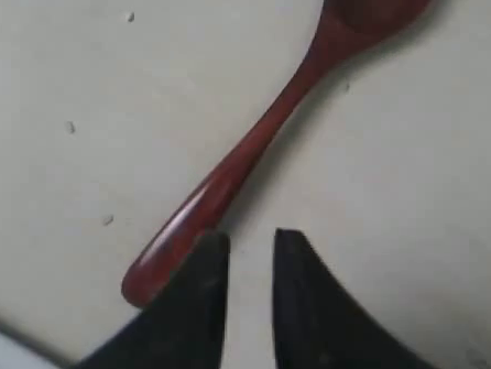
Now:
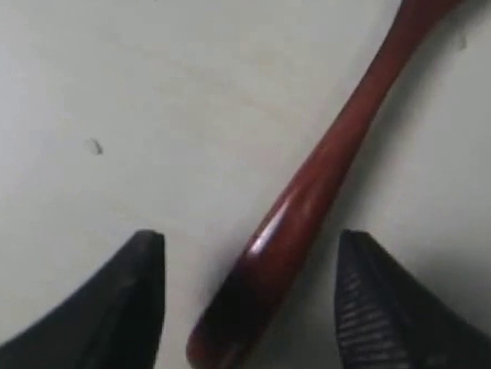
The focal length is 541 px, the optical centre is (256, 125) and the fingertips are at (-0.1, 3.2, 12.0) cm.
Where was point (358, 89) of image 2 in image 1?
[270, 109]
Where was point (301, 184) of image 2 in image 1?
[220, 173]
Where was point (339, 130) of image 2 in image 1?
[253, 136]
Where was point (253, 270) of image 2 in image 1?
[176, 232]
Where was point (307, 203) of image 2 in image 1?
[223, 187]
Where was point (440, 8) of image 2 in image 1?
[333, 61]
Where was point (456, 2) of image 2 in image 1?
[343, 59]
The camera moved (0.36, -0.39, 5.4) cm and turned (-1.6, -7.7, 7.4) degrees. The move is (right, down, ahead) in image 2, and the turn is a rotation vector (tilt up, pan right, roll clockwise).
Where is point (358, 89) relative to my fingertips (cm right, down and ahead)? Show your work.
In image 1: (270, 109)
Lens distortion: small
Without the rotation = (270, 109) rotated by (1.6, 7.7, -7.4) degrees = (340, 87)
Disparity in x = 340 - 358 = -18 px
Pixels from centre = 340 - 256 = 84 px
Depth = (focal length · move right - pixels from centre · move ahead) / disparity = (541 · 0.36 - 84 · 5.4) / (-18) = (194.76 - 453.6) / (-18) = -258.84 / (-18) = 14.4 cm
Right of the camera = (x - centre x) · depth / focal length = (358 - 256) · 14.4 / 541 = 2.7 cm
Down from the camera = (y - centre y) · depth / focal length = (89 - 125) · 14.4 / 541 = -1.0 cm
From the fingertips = (right, down, depth) - fingertips = (2.7, -1.0, 14.4) - (-0.1, 3.2, 12.0) = (2.8, -4.2, 2.4) cm
If I closed now, would that point be between the fingertips? no
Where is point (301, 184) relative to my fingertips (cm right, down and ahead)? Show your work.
In image 1: (220, 173)
Lens distortion: small
Without the rotation = (220, 173) rotated by (1.6, 7.7, -7.4) degrees = (298, 157)
Disparity in y = 157 - 184 = -27 px
Pixels from centre = 157 - 125 = 32 px
Depth = (focal length · move down - pixels from centre · move ahead) / disparity = (541 · (-0.39) - 32 · 5.4) / (-27) = (-210.99 - 172.8) / (-27) = -383.79 / (-27) = 14.2 cm
Right of the camera = (x - centre x) · depth / focal length = (301 - 256) · 14.2 / 541 = 1.2 cm
Down from the camera = (y - centre y) · depth / focal length = (184 - 125) · 14.2 / 541 = 1.5 cm
From the fingertips = (right, down, depth) - fingertips = (1.2, 1.5, 14.2) - (-0.1, 3.2, 12.0) = (1.3, -1.7, 2.2) cm
If I closed now, would that point be between the fingertips? no
